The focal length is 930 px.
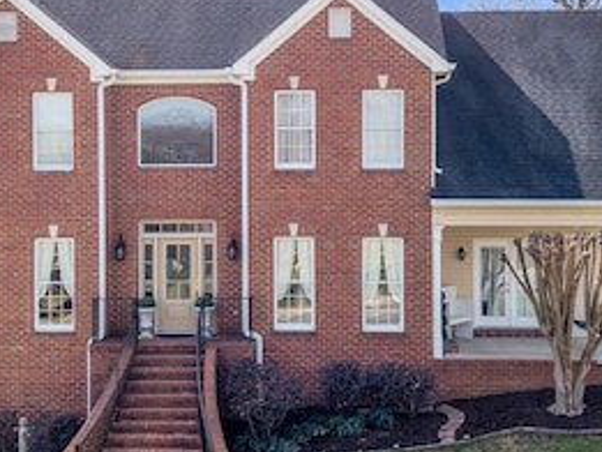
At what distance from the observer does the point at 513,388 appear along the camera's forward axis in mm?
17745

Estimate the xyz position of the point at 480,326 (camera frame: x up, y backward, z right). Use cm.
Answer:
(-222, -2106, 400)

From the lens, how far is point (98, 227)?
57.8 ft

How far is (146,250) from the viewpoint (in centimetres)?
1867

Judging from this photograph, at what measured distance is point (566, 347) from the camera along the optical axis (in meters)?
16.2

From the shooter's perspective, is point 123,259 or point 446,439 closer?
point 446,439

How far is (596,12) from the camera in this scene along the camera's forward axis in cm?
2146

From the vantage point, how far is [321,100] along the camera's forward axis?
58.4ft

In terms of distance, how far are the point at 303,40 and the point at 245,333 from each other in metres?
5.73

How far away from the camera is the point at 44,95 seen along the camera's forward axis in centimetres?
1759

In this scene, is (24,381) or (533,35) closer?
(24,381)

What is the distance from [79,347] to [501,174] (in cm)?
879

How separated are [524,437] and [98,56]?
10.2m

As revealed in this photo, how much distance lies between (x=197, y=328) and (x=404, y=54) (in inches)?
264

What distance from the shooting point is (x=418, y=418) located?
16906 millimetres

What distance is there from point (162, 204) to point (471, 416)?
7108mm

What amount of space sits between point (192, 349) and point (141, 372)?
1.11 metres

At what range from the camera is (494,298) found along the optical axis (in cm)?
2123

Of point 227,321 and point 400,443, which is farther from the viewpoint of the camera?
point 227,321

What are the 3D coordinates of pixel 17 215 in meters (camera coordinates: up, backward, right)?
(0.20, -17.65, -5.42)

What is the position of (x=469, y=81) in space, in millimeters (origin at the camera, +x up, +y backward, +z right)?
(3163, -20391, 3677)
